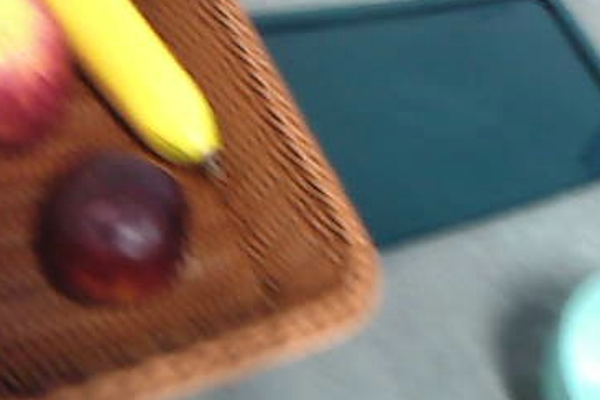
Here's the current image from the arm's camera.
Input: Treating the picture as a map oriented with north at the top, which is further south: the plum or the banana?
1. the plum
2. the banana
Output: 1.
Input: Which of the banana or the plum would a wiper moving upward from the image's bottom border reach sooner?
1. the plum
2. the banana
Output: 1.
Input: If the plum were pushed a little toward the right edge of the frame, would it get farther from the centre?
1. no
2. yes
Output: 1.
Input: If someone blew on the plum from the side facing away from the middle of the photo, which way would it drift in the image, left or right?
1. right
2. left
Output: 1.
